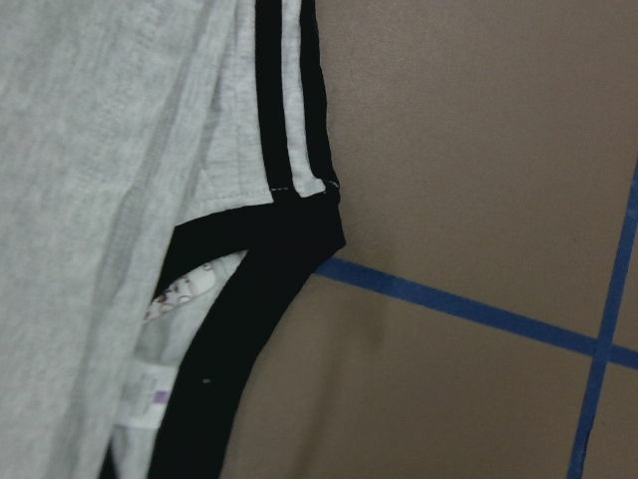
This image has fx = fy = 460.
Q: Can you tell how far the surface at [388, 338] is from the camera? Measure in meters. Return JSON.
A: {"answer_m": 0.215}
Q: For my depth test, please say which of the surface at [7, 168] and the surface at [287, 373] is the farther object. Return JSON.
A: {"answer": "surface at [287, 373]"}
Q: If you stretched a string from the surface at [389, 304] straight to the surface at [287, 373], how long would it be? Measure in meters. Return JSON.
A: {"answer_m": 0.056}
